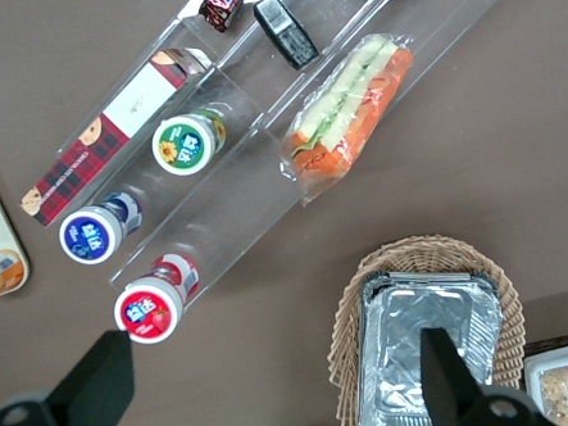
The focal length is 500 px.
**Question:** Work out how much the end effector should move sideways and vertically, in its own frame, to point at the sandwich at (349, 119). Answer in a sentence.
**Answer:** Aligning the claw with the sandwich at (349, 119) in the tool frame takes 3.7 centimetres to the right and 5.7 centimetres up.

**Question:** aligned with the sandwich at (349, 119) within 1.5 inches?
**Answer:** No

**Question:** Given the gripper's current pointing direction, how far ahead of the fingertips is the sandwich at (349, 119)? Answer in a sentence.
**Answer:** For the fingertips to be even with the sandwich at (349, 119), the arm must advance 23.8 centimetres.

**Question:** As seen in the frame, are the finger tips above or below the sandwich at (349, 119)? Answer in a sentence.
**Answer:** The finger tips appear below the sandwich at (349, 119) in the frame.

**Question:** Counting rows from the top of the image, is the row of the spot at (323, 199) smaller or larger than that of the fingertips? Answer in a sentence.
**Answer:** The row number is smaller for the spot at (323, 199).

